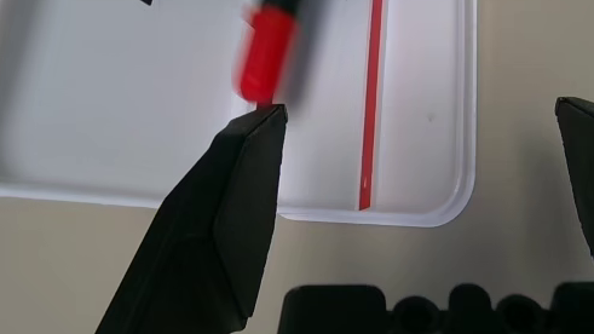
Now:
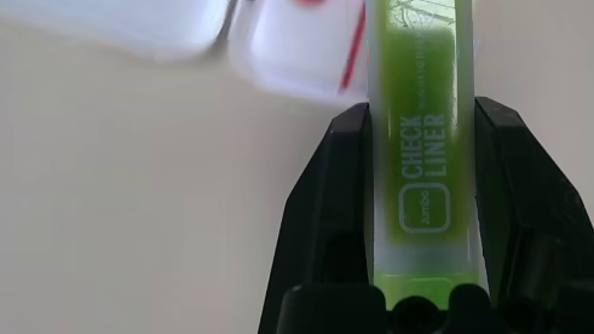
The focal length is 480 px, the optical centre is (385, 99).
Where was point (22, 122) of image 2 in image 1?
[60, 306]
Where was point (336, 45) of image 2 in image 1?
[347, 160]
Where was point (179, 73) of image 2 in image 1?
hidden
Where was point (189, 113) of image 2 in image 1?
hidden
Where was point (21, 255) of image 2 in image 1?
out of view
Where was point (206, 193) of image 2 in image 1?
out of view
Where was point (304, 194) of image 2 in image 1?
on the gripper
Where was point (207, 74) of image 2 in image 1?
hidden
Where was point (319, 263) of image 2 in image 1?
on the gripper
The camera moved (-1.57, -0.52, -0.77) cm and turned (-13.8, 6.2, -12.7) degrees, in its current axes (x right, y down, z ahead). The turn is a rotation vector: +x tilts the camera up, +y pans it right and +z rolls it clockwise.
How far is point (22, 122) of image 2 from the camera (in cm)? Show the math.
In image 1: (60, 306)
Lens distortion: small
With the camera's turn undone = (60, 306) rotated by (13.8, -6.2, 12.7) degrees = (-27, 110)
Parallax in x = -27 - 22 = -49 px
Pixels from centre = -27 - 385 = -412 px
Depth = (focal length · move right - pixels from centre · move ahead) / parallax = (480 · (-1.57) - (-412) · (-0.77)) / (-49) = (-753.6 - 317.24) / (-49) = -1070.84 / (-49) = 21.9 cm
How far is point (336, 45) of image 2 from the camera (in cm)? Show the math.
In image 1: (347, 160)
Lens distortion: small
With the camera's turn undone = (347, 160) rotated by (13.8, -6.2, 12.7) degrees = (294, 29)
Parallax in x = 294 - 336 = -42 px
Pixels from centre = 294 - 385 = -91 px
Depth = (focal length · move right - pixels from centre · move ahead) / parallax = (480 · (-1.57) - (-91) · (-0.77)) / (-42) = (-753.6 - 70.07) / (-42) = -823.67 / (-42) = 19.6 cm
